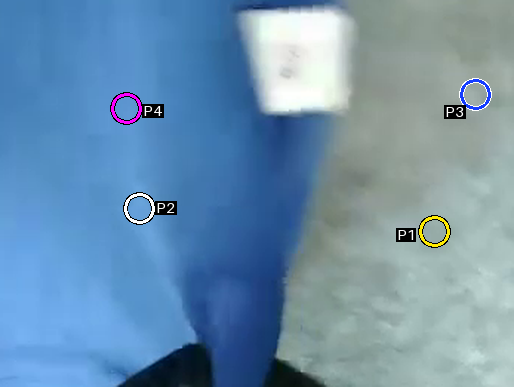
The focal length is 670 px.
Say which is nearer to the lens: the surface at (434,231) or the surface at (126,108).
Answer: The surface at (126,108).
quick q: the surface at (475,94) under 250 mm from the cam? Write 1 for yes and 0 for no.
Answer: 1
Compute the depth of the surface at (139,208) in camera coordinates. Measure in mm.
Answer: 145 mm.
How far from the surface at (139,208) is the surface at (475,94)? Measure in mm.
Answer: 79 mm.
